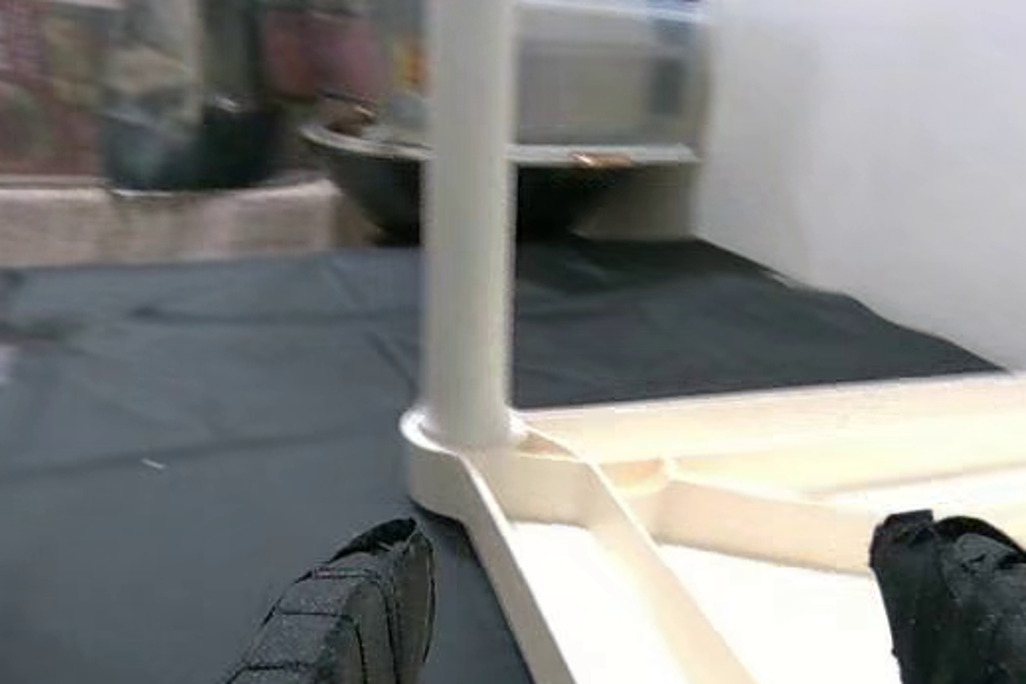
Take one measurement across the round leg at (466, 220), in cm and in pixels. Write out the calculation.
True size ≈ 3.7 cm
Endpoints: (423, 220), (512, 222)
Apparent size = √((512 - 423)² + (222 - 220)²) = 89 px
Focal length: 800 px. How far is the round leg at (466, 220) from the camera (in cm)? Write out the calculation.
Depth = focal length × true size / apparent size = 800 × 3.7 / 89 = 33.3 cm
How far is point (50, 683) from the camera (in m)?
0.26
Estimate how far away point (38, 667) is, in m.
0.26
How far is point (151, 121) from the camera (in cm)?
91.4
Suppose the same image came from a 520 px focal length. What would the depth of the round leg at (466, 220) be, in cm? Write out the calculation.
Depth = focal length × true size / apparent size = 520 × 3.7 / 89 = 21.6 cm
